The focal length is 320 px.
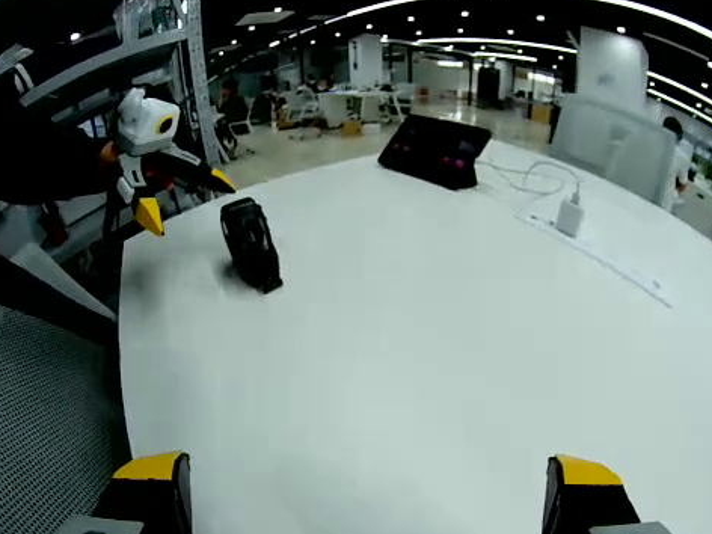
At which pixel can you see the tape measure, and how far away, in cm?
(252, 242), 33.1 cm

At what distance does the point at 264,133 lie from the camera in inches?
170.76

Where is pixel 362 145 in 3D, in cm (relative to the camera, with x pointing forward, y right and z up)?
(337.5, 6.6, 135.3)

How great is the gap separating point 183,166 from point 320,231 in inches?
8.37

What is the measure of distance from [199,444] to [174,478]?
5.78 inches

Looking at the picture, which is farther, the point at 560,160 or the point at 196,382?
the point at 560,160

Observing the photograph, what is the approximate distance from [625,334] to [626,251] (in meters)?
0.23

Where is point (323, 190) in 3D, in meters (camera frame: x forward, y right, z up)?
(0.574, -0.060, 0.140)

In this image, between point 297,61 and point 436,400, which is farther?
point 297,61

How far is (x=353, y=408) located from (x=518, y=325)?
17.5cm

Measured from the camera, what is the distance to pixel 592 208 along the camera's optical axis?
0.52 metres

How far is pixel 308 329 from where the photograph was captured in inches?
11.23

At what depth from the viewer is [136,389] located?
0.23 meters

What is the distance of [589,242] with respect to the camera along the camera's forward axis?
403 mm

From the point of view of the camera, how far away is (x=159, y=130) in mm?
299

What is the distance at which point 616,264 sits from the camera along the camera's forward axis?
1.163ft

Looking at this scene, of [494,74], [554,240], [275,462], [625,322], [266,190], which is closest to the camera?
[275,462]

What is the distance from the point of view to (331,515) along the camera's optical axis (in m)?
0.15
